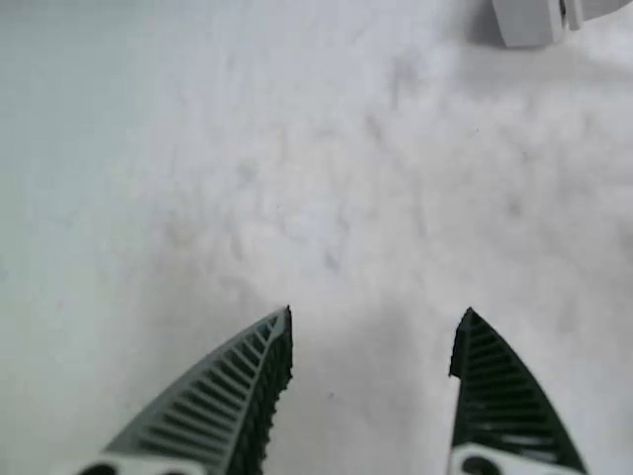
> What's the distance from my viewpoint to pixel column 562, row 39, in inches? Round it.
The camera is 6 inches from pixel column 562, row 39.
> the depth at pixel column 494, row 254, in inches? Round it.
The depth is 5 inches.
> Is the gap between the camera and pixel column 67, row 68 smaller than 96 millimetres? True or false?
false
